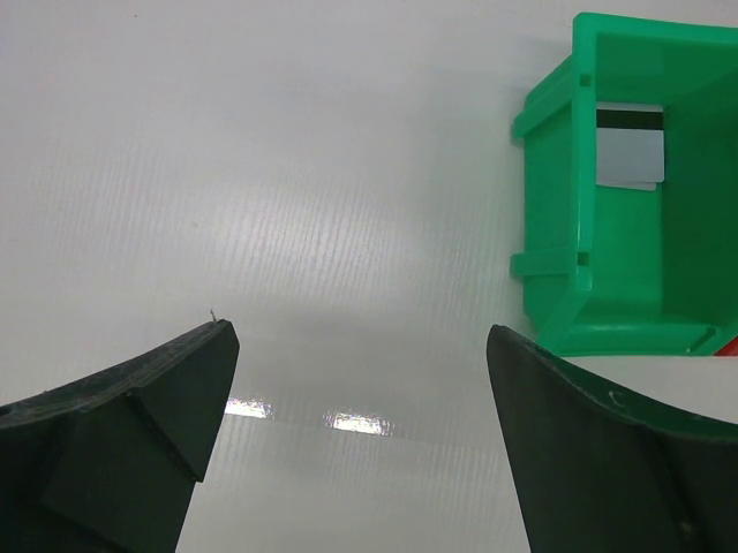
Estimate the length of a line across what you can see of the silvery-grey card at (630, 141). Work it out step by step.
True size ≈ 5.5 cm
Endpoints: (630, 106), (630, 188)
Size in pixels = 188 - 106 = 82 px
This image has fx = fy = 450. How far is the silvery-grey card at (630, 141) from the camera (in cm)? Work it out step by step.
Depth = focal length × true size / size in pixels = 450 × 5.5 / 82 = 30.2 cm
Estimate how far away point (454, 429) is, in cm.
28.9
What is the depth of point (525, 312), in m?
0.29
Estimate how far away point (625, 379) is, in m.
0.30
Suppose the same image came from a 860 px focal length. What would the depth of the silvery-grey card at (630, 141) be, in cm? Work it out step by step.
Depth = focal length × true size / size in pixels = 860 × 5.5 / 82 = 57.7 cm
